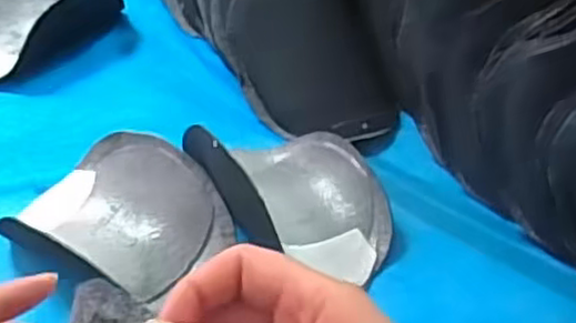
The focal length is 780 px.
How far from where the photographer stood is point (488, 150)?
0.44 metres

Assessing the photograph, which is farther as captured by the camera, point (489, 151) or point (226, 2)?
point (226, 2)

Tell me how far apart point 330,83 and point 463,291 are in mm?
187

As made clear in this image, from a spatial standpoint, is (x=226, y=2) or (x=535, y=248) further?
(x=226, y=2)

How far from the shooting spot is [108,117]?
54.1 cm

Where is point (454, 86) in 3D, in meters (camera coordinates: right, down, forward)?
(0.097, -0.044, 0.455)

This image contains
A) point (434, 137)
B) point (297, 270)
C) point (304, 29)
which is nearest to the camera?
point (297, 270)

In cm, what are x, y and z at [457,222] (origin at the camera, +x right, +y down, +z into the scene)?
(10.1, 3.6, 46.4)

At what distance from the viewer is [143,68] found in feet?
1.91

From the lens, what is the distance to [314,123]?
53.9 centimetres

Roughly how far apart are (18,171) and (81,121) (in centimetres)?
6.1

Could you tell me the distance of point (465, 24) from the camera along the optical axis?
1.423 feet

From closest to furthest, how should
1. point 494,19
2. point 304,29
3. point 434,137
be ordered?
point 494,19, point 434,137, point 304,29

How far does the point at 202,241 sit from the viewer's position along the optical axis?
0.43 meters

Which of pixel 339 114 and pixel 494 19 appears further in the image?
pixel 339 114

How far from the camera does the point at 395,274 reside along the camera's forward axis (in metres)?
0.43

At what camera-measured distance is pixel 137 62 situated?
58.8 cm

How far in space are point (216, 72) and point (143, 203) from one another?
0.17 meters

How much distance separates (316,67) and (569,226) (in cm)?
21.2

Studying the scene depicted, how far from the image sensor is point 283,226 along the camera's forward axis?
0.44 metres

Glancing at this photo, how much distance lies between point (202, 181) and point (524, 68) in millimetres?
180

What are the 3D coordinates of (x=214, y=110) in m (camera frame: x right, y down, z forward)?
(-0.052, -0.036, 0.552)

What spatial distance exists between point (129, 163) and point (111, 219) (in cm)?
3.4
